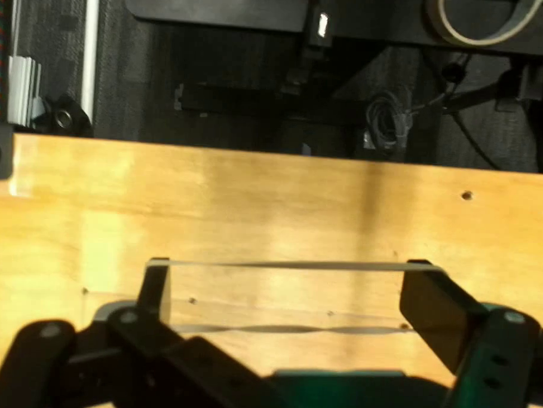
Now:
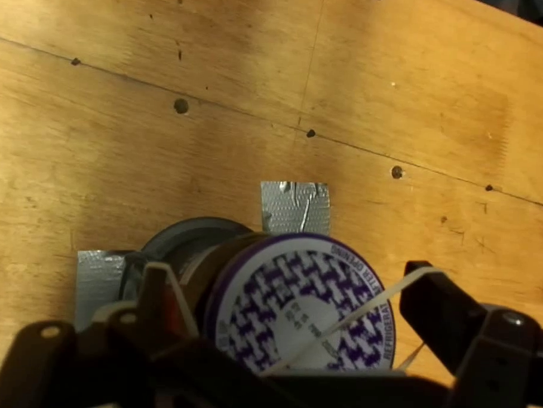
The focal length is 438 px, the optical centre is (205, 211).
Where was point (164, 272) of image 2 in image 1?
on the gripper
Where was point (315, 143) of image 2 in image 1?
hidden
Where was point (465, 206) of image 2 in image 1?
out of view
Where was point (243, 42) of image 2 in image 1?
hidden
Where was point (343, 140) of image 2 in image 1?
hidden
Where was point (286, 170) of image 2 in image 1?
hidden
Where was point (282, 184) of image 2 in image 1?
hidden
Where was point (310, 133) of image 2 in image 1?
hidden
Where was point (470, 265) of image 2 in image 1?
out of view
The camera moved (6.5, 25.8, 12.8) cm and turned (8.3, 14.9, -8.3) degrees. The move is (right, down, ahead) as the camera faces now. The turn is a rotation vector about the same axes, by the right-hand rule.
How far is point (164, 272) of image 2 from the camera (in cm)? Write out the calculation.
Match in image 1: it moves with the camera, so can't triangulate
Depth ≈ 14.4 cm
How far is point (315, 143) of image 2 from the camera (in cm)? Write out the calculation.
Match in image 1: hidden, so can't triangulate
Depth ≈ 29.7 cm
